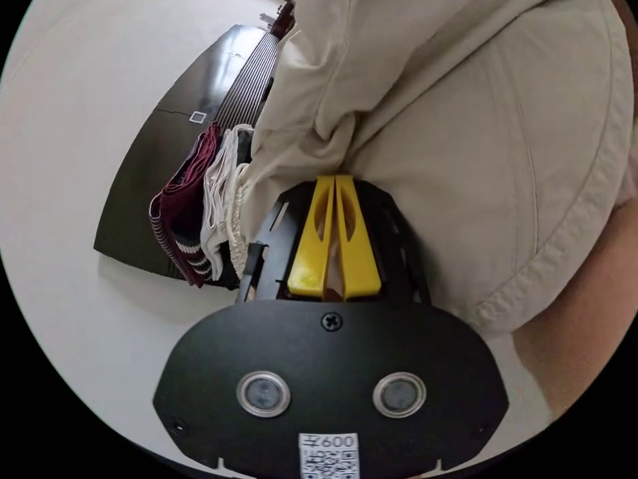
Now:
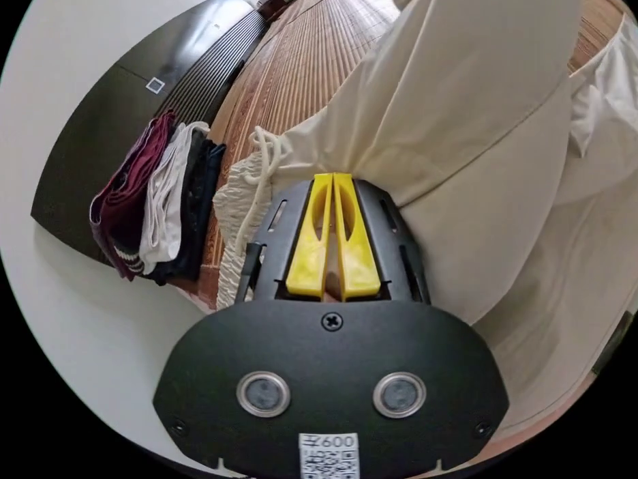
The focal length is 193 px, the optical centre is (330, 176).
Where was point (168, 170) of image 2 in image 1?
[220, 166]
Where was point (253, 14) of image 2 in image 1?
[268, 36]
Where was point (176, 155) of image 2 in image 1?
[226, 153]
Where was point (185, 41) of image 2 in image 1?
[214, 75]
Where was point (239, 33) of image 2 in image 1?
[261, 56]
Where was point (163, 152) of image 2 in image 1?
[215, 154]
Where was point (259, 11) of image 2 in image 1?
[271, 32]
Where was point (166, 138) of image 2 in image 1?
[215, 143]
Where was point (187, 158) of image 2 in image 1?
[237, 153]
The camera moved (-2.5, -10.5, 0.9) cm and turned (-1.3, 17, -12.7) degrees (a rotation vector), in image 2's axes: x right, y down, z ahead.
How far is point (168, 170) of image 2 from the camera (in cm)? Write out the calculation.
Same point in image 1: (220, 166)
Lens distortion: too large to triangulate
Depth: about 36.7 cm
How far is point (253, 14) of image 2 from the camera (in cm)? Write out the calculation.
Same point in image 1: (268, 36)
Lens distortion: too large to triangulate
Depth: about 173.3 cm
